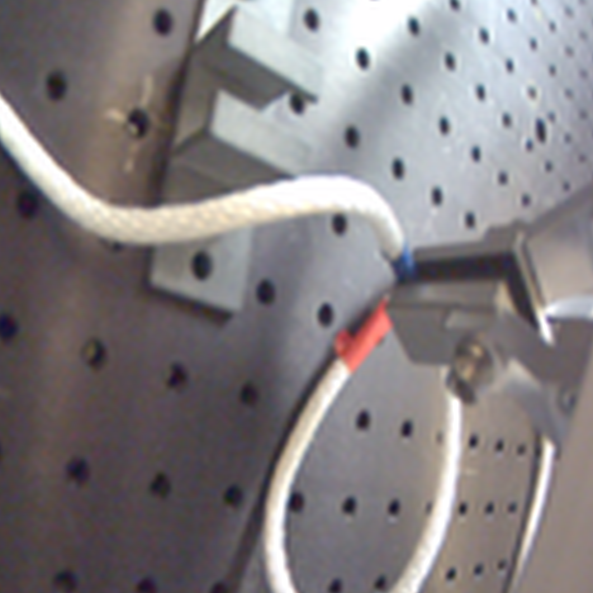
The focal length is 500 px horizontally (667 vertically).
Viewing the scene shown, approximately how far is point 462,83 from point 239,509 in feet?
0.560

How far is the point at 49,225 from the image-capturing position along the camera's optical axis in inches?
4.65

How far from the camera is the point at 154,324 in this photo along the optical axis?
0.136 meters

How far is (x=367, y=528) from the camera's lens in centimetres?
18.5

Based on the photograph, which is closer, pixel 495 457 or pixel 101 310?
pixel 101 310

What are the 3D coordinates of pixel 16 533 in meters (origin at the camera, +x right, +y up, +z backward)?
(-0.074, -0.047, -0.112)

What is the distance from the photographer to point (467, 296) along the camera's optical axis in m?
0.112

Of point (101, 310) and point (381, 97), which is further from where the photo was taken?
point (381, 97)

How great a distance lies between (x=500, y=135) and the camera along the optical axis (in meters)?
0.237

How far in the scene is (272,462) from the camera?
0.159 m

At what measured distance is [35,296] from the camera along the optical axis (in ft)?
0.381

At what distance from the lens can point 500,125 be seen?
0.236 m

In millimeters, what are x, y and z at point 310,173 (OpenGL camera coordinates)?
(5, 31, -167)

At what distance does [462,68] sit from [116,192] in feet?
0.543

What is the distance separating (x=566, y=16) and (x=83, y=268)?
0.331 m

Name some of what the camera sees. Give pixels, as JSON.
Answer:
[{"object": "cable", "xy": [211, 215]}]

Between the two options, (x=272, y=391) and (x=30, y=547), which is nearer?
(x=30, y=547)

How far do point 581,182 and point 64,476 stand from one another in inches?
12.95
